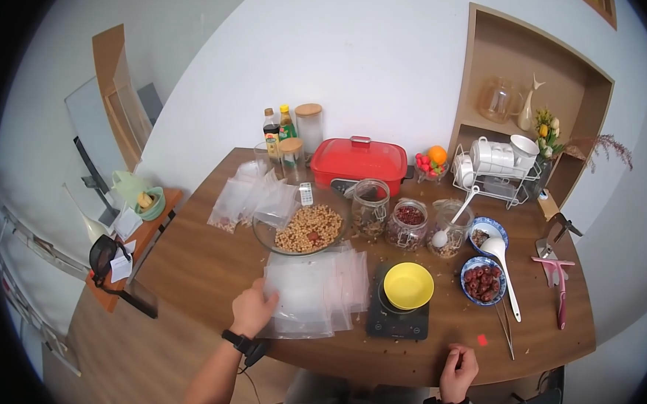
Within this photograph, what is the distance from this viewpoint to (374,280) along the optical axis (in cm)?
54.1

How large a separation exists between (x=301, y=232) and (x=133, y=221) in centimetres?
133.7

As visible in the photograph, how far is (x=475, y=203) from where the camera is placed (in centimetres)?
69.8

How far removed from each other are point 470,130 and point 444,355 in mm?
785

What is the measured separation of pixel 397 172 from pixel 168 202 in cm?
151.0

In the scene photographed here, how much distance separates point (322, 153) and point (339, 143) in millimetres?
72

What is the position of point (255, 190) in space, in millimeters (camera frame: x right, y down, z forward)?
(-224, -37, 727)

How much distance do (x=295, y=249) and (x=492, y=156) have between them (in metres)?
0.67

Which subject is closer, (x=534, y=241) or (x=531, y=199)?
(x=534, y=241)

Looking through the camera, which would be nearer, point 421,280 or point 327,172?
point 421,280

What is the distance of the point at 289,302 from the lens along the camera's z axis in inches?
19.94

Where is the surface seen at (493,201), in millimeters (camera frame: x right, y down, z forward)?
(633, 0, 677)

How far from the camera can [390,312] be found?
18.37 inches

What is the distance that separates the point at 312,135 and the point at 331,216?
0.36 m

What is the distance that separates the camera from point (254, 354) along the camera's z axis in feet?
1.26

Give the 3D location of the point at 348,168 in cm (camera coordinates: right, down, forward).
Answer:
(8.2, -10.8, 73.4)

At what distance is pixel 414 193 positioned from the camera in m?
0.77

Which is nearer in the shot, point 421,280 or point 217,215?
point 421,280

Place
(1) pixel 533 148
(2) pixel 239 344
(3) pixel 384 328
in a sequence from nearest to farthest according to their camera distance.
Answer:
(2) pixel 239 344 < (3) pixel 384 328 < (1) pixel 533 148

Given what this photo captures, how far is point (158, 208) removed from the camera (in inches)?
47.67

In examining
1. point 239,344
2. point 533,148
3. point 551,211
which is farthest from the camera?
point 551,211

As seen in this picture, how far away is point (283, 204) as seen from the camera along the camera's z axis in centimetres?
69.0

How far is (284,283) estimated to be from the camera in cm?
54.3
